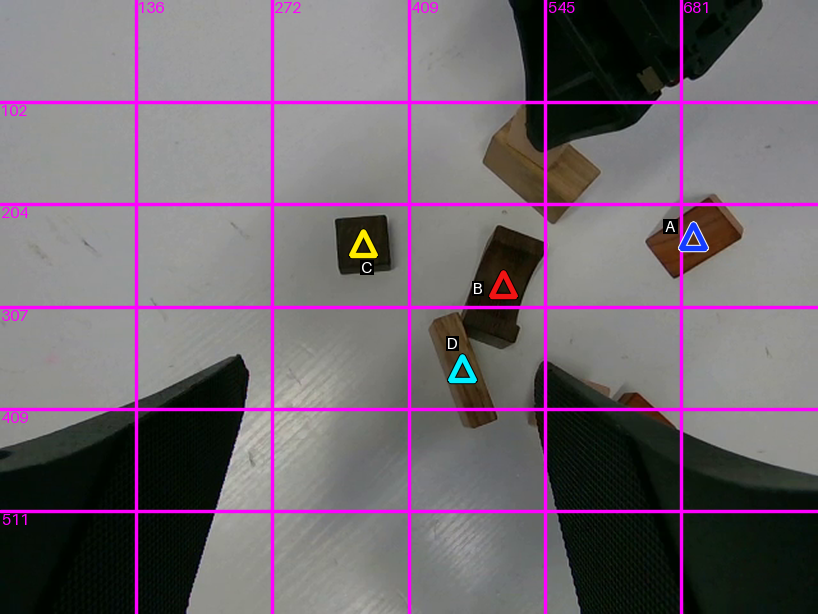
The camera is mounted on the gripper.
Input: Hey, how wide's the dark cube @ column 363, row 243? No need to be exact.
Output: 3 centimetres
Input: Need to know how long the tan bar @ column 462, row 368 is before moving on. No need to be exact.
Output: 6 centimetres
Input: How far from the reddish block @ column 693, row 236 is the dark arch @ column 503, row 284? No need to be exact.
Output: 12 centimetres
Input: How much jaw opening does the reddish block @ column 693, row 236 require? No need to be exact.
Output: 3 centimetres
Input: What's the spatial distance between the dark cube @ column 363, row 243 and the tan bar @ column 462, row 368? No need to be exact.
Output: 9 centimetres
